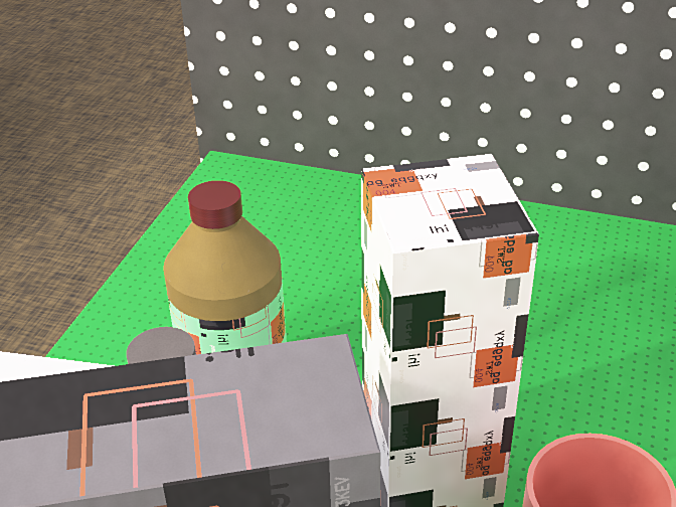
Query: Given 40 inches, is the box at pixel 444,327 nearer the camera than that? Answer yes or no.
Result: yes
Query: What's the distance from my viewpoint to pixel 414,136? Use a full sentence.
Result: The camera is separated from pixel 414,136 by 32.5 inches.
Query: Please report how much more distance separates the camera from pixel 80,78 than from pixel 167,193. Use a full sentence.
Result: Compared with pixel 167,193, pixel 80,78 is farther from the lens by 18.3 inches.
Query: I'd like the distance from the camera to pixel 418,433. Use a full sentence.
Result: Pixel 418,433 lies at roughly 20.3 inches from the camera.
Query: Could you estimate how far pixel 447,485 is from the camera? Use a full sentence.
Result: The camera sees pixel 447,485 at a depth of 21.5 inches.
Query: Give me the depth of pixel 365,251. Use a full sentence.
Result: The range from the camera to pixel 365,251 is 20.2 inches.
Query: Tell me the distance from the camera to pixel 451,443. Use a full sentence.
Result: The estimated depth of pixel 451,443 from the camera is 20.7 inches.
